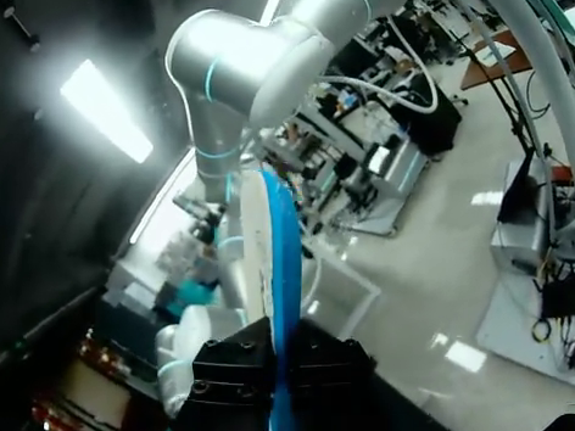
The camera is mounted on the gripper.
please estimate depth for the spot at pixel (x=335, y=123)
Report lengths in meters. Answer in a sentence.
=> The distance between the lens and the spot at pixel (x=335, y=123) is 2.07m.
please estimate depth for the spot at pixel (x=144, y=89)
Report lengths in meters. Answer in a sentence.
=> The distance between the lens and the spot at pixel (x=144, y=89) is 2.90m.
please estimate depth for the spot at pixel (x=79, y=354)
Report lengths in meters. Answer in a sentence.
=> The distance between the lens and the spot at pixel (x=79, y=354) is 2.66m.
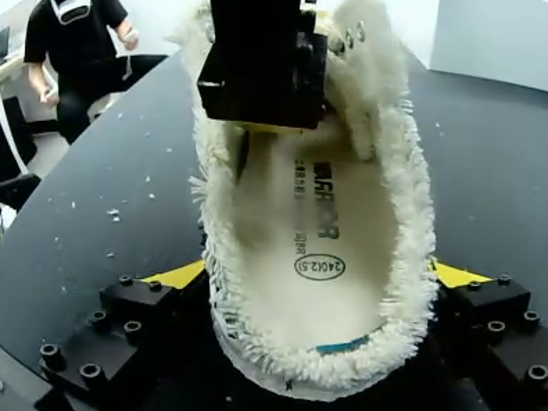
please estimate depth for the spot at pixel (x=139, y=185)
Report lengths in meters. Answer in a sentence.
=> The distance between the lens and the spot at pixel (x=139, y=185) is 0.17m.
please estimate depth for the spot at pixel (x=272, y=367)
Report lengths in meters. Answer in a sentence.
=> The distance between the lens and the spot at pixel (x=272, y=367) is 0.07m.
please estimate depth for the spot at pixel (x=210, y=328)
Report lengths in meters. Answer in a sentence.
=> The distance between the lens and the spot at pixel (x=210, y=328) is 0.11m.
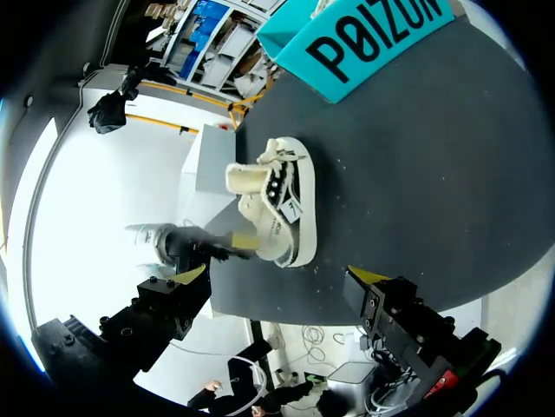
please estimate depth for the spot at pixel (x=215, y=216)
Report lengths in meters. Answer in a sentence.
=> The distance between the lens and the spot at pixel (x=215, y=216) is 0.72m.
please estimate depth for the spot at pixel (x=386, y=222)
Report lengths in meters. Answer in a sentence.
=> The distance between the lens and the spot at pixel (x=386, y=222) is 0.22m.
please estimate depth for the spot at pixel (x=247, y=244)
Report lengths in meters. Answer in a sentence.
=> The distance between the lens and the spot at pixel (x=247, y=244) is 0.28m.
